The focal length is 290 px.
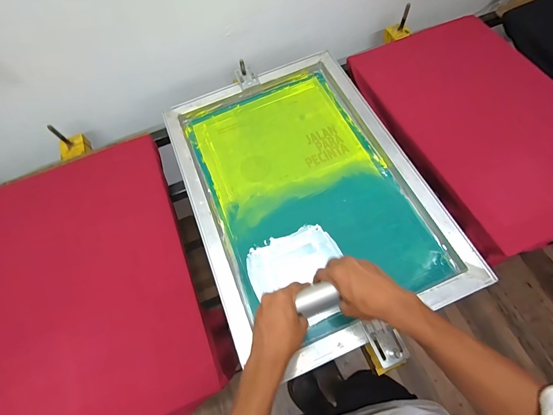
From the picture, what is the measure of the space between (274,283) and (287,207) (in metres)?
0.165

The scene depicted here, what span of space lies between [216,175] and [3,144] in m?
0.959

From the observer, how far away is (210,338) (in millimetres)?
542

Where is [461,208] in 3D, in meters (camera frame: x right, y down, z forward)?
(0.392, 0.002, 0.614)

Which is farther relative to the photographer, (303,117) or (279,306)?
(303,117)

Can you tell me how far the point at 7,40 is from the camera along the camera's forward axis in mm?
637

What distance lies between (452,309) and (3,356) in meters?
1.502

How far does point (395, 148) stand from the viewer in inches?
25.13

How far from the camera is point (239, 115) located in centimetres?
74.9

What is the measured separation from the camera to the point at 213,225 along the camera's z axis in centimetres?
59.9

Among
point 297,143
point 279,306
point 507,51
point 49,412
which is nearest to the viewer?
point 279,306

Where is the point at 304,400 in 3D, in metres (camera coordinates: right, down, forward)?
(0.115, 0.778, 1.169)

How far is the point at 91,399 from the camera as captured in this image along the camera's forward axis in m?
0.505

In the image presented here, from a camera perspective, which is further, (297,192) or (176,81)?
(176,81)

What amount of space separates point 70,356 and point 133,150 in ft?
1.471

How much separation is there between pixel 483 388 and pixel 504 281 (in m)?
1.318

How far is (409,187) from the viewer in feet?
1.962

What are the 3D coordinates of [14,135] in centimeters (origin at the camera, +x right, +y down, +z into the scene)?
(-96.1, -26.3, 106.0)

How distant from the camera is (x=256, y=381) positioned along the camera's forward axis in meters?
0.340

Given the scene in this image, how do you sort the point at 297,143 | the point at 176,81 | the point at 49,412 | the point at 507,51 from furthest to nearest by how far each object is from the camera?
the point at 176,81, the point at 507,51, the point at 297,143, the point at 49,412

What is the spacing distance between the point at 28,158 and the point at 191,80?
708 millimetres

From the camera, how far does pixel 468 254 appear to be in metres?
0.535

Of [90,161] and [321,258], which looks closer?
[321,258]
